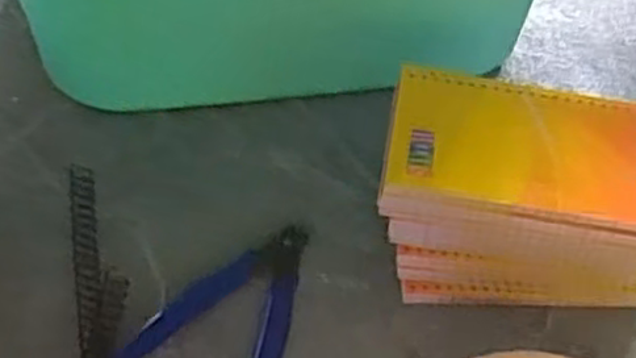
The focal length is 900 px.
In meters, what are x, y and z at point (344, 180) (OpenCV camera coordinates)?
(0.015, 0.001, 0.502)

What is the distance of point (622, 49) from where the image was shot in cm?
59.2

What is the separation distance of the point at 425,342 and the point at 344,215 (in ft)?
0.276

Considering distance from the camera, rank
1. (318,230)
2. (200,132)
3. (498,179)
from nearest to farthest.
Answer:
(498,179)
(318,230)
(200,132)

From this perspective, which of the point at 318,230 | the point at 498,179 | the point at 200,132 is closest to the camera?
the point at 498,179

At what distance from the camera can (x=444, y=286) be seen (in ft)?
1.493

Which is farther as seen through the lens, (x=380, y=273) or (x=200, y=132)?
(x=200, y=132)

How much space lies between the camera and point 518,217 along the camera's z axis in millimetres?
432

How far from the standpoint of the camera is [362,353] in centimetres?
43.8

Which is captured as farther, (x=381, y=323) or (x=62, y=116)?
(x=62, y=116)

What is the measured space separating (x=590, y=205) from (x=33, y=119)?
0.313 meters

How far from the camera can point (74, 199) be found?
1.583 ft

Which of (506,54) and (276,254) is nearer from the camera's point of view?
(276,254)

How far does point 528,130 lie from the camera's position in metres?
0.450

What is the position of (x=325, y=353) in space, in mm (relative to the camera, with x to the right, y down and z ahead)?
(4, 86, 436)

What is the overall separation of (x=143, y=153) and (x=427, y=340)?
0.192m

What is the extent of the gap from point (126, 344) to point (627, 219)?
247 millimetres

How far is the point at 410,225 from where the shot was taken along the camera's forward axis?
0.447m

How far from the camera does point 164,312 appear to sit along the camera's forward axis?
1.449 ft

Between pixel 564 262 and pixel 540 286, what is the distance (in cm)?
1.8

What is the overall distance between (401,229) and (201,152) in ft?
0.440

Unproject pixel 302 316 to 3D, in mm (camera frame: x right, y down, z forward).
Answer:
(-7, 69, 448)

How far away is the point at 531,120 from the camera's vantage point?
0.454m
